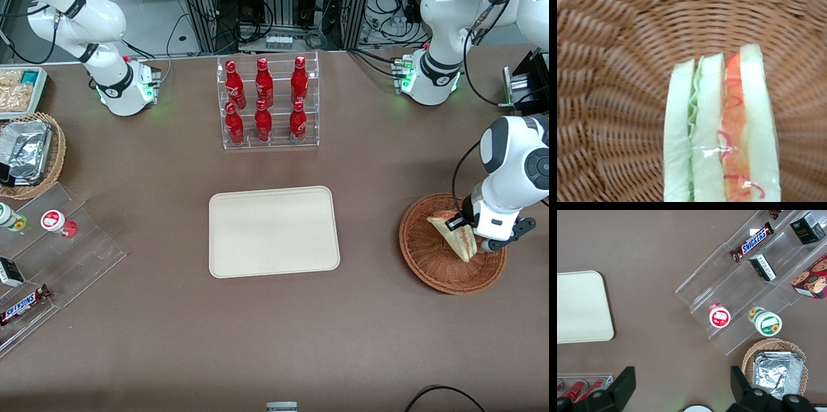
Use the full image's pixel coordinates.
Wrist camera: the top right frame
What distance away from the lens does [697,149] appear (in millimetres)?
155

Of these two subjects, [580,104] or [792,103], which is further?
[580,104]

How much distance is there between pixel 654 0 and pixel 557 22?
6.8cm

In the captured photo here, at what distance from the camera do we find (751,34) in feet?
0.872

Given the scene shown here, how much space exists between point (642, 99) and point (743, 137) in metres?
0.149

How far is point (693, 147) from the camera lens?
15.6 cm

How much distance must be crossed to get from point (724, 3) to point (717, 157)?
0.155m

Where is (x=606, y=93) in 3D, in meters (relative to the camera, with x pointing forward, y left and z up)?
(0.294, 0.067, 0.005)

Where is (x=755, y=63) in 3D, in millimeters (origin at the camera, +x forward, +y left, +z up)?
(175, -32, 19)

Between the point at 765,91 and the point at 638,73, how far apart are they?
144 mm

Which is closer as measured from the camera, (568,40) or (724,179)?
(724,179)

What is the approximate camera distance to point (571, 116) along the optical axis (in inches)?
11.52

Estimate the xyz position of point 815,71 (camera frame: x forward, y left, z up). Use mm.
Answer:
(259, -94, 23)

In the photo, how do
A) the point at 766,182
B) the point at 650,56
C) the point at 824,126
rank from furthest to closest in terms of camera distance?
the point at 650,56, the point at 824,126, the point at 766,182

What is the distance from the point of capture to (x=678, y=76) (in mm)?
179

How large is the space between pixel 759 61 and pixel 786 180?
133mm

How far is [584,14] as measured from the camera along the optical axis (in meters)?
0.261

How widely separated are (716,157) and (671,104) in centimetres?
3.7

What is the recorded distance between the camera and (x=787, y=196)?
0.270 metres

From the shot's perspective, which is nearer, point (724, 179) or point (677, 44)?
point (724, 179)

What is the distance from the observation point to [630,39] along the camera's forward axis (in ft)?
0.937

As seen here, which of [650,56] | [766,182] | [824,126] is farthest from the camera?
[650,56]

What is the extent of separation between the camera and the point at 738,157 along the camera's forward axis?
0.488ft
